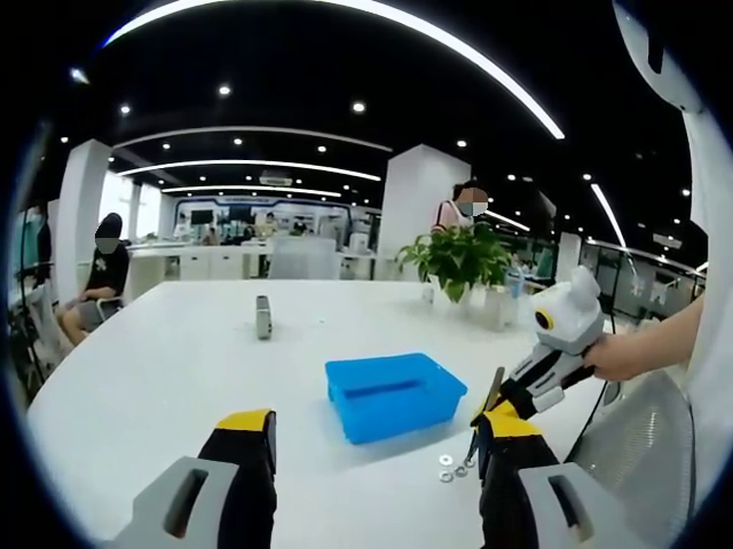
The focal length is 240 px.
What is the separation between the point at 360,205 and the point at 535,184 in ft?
11.49

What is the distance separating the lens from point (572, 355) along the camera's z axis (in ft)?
0.61

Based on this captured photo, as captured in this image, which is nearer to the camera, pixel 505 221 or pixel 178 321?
pixel 178 321

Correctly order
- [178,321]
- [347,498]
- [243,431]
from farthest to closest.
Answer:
[178,321], [347,498], [243,431]

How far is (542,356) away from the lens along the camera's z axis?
22.8cm

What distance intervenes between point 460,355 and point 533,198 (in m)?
1.79

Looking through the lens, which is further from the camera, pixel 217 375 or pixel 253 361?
pixel 253 361

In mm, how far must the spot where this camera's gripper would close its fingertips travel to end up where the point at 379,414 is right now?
141

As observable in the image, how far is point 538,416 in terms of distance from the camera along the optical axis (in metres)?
0.29

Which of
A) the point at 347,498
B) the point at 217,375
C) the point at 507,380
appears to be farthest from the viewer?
the point at 217,375

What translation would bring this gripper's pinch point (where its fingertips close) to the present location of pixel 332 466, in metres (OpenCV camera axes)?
(-0.053, 0.121, 0.093)

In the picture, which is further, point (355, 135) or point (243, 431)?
point (355, 135)

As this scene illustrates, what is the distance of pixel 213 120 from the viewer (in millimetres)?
2127

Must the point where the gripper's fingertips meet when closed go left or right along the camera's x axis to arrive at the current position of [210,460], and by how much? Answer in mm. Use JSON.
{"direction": "left", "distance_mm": 60}

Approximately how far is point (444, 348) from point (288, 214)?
482.9cm

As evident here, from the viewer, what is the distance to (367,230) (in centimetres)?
485.9

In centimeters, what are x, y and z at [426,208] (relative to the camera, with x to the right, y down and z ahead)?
(61.5, -115.6, 297.3)

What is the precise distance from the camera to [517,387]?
21.9cm

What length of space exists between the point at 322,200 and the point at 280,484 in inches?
203.67

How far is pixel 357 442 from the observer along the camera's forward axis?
0.24 metres

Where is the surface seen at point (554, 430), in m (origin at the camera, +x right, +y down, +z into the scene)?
(0.270, 0.206, 0.257)

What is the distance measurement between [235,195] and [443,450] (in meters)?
5.61

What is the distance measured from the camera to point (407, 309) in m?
0.83

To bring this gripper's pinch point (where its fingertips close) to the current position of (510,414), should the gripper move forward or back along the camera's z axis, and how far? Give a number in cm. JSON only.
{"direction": "forward", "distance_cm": 7.9}

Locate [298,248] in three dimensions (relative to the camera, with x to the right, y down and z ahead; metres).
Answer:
(-0.581, -0.347, 1.640)

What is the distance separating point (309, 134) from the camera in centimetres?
302.4

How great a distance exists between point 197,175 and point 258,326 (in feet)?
18.66
